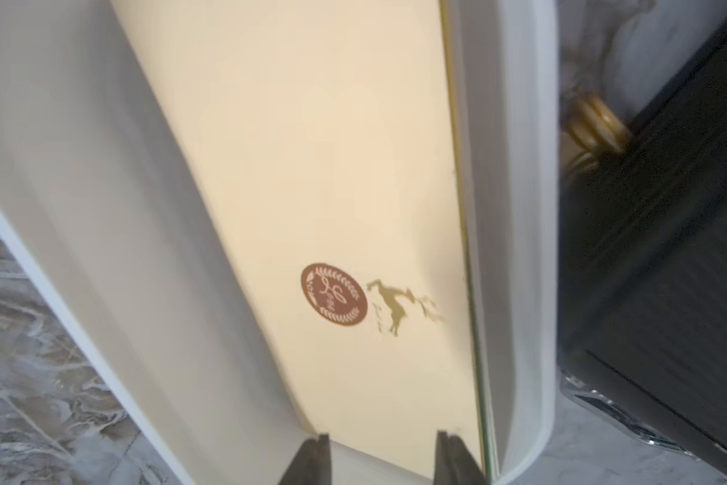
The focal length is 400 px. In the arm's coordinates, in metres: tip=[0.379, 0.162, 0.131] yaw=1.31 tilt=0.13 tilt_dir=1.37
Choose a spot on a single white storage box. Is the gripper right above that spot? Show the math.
Single white storage box: pixel (24, 151)
Spot straight below the gripper: (365, 296)
Error right in the image ≈ -0.099 m
Error up in the image ≈ 0.054 m
Image right, in the arm's axes = (cos(yaw), sin(yaw)) = (cos(1.31), sin(1.31)) = (0.258, 0.966)
Image up, in the arm's axes = (-sin(yaw), cos(yaw)) = (-0.966, 0.258)
Move = error right · image right + error up · image up = -0.099 · (0.258, 0.966) + 0.054 · (-0.966, 0.258) = (-0.078, -0.082) m
Goal = tip + move = (0.379, 0.162) + (-0.078, -0.082) = (0.301, 0.080) m
Distance to move = √((-0.078)² + (-0.082)²) = 0.113 m
Lined up (within 0.02 m)? 0.113 ≥ 0.02, so no
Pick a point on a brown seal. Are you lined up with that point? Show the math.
Brown seal: pixel (334, 295)
Spot straight below the gripper: (365, 296)
Error right in the image ≈ -0.012 m
Error up in the image ≈ -0.004 m
Image right, in the arm's axes = (cos(yaw), sin(yaw)) = (cos(1.31), sin(1.31)) = (0.258, 0.966)
Image up, in the arm's axes = (-sin(yaw), cos(yaw)) = (-0.966, 0.258)
Move = error right · image right + error up · image up = -0.012 · (0.258, 0.966) + (-0.004) · (-0.966, 0.258) = (0.001, -0.013) m
Goal = tip + move = (0.379, 0.162) + (0.001, -0.013) = (0.380, 0.149) m
Distance to move = √(0.001² + (-0.013)²) = 0.013 m
Lined up (within 0.02 m)? 0.013 < 0.02, so yes
